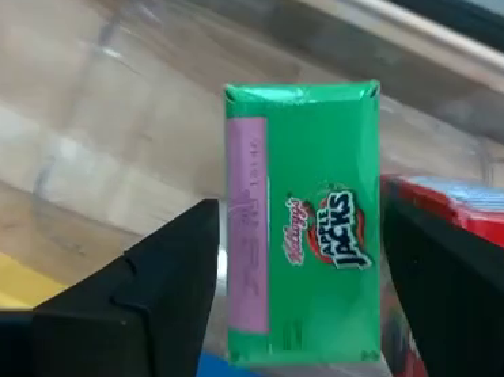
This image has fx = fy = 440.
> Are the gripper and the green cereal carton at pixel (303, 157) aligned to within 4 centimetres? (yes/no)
yes
